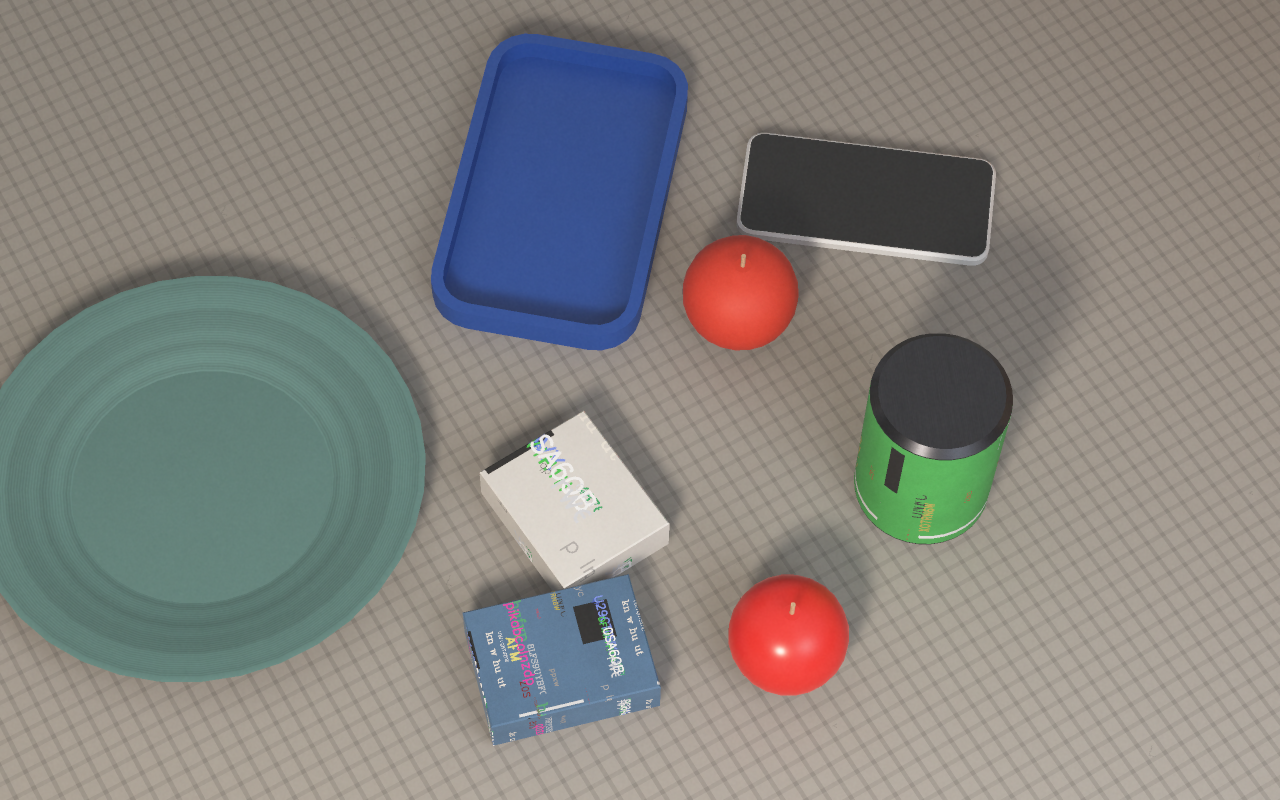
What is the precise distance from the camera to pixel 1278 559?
1506mm

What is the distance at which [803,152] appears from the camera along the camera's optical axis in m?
1.616

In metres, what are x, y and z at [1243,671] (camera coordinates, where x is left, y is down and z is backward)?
(-0.321, 0.144, -1.475)

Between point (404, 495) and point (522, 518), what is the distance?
0.067 m

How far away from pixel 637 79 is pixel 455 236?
15.3 cm

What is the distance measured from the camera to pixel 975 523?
151.4cm

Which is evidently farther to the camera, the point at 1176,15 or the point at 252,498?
the point at 1176,15

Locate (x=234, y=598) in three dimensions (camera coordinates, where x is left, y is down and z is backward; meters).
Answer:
(0.217, 0.106, -1.483)

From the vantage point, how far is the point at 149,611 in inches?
58.13

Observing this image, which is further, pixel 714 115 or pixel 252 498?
pixel 714 115

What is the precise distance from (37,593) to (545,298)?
327 millimetres

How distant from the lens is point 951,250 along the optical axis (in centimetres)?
158.6

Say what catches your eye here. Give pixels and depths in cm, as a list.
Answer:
- box (561, 659): 144.5 cm
- plate (203, 478): 151.7 cm

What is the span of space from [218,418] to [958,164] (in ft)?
1.477

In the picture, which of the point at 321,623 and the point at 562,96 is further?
the point at 562,96

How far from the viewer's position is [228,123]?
163.1cm

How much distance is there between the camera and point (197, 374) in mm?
1547

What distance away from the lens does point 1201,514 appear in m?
1.518
